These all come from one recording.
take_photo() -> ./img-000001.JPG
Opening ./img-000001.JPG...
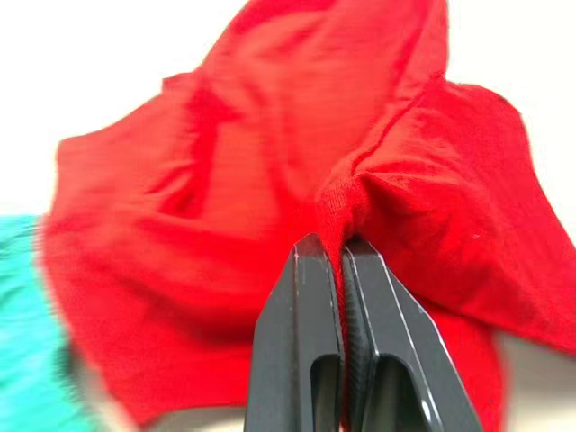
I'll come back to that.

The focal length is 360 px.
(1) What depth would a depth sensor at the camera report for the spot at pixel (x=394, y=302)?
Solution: 6.5cm or so.
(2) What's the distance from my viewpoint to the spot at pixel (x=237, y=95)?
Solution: Maybe 22.1cm.
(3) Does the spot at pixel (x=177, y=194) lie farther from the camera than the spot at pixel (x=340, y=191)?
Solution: Yes
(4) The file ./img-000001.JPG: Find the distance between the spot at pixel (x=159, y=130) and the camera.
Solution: About 22.1cm.
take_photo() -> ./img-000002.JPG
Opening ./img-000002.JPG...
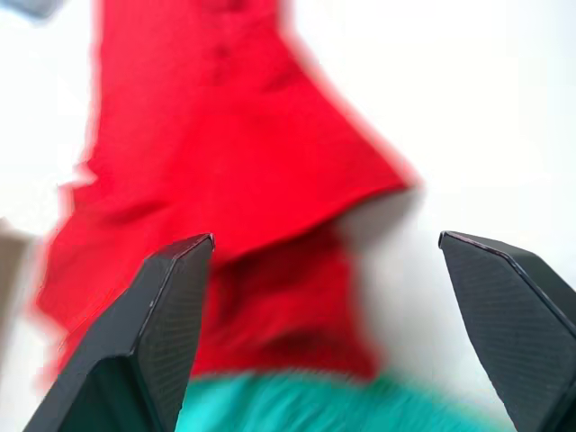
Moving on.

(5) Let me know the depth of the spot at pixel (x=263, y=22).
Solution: I'd estimate 21.9cm.
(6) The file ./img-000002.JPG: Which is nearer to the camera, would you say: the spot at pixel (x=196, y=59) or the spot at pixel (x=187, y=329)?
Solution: Should be the spot at pixel (x=187, y=329).
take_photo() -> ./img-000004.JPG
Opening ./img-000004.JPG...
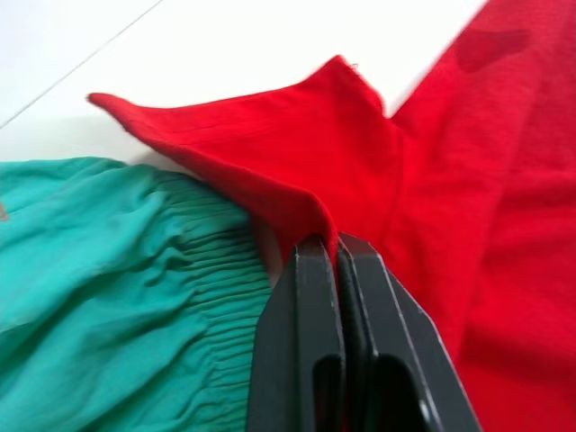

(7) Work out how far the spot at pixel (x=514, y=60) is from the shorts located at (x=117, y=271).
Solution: Around 20.0cm, point to point.
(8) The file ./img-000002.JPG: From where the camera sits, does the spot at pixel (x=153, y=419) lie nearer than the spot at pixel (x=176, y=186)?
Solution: Yes
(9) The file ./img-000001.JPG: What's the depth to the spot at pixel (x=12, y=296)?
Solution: Maybe 17.1cm.
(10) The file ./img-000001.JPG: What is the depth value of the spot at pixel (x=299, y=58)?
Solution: Roughly 22.8cm.
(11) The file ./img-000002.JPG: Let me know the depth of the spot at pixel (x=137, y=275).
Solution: About 7.0cm from the camera.
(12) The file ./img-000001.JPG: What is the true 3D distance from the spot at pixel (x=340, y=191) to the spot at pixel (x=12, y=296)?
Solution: It comes to 17.6cm.
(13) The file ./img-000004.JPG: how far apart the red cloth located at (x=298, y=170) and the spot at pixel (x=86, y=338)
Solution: Just about 8.6cm.
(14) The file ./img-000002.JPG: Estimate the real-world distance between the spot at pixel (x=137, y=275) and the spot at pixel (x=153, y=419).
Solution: About 2.6cm.
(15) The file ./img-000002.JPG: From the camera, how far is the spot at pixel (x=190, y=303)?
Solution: Roughly 8.0cm from the viewpoint.
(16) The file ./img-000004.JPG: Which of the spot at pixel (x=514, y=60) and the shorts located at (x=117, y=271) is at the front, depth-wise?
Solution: The shorts located at (x=117, y=271), I think.
